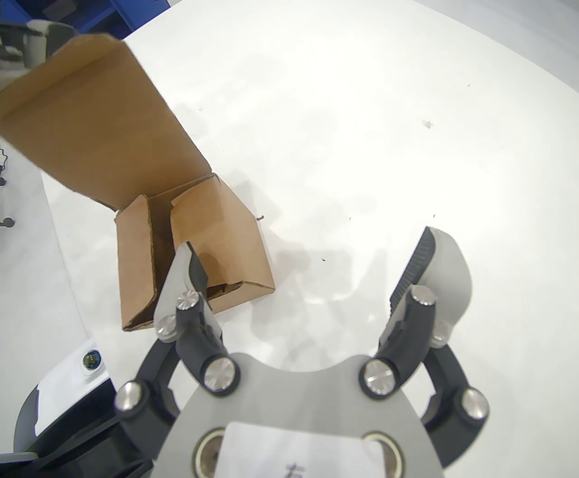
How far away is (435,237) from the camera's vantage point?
9.1cm

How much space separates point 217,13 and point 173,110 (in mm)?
231

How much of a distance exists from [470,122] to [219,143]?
0.923ft

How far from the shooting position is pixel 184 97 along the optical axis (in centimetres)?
29.2

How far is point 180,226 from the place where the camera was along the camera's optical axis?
15.3cm

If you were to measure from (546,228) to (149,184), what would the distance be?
1.106 feet

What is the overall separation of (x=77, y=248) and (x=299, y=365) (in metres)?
0.284

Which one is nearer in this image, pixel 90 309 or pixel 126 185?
pixel 126 185

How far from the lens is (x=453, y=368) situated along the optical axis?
0.072 metres

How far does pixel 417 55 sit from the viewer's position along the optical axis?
10.52 inches

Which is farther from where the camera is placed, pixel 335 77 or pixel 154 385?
pixel 335 77

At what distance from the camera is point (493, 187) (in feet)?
0.674

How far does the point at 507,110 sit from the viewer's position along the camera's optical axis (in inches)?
9.03

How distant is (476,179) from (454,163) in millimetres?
25

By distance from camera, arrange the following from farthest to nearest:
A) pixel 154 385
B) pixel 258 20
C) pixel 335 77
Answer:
pixel 258 20, pixel 335 77, pixel 154 385

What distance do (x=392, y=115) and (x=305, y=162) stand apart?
11.2 cm

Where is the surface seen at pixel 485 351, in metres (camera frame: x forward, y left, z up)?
(0.165, -0.146, -0.100)

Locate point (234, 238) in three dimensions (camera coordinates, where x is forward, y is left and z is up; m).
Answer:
(0.141, 0.043, -0.007)

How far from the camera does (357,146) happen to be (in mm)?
235

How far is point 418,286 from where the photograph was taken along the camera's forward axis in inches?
3.19

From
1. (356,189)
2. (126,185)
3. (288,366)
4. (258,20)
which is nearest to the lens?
(126,185)

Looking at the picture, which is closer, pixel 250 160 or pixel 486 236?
pixel 486 236

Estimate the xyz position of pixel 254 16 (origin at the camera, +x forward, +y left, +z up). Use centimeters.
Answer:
(33.8, 7.7, 34.6)
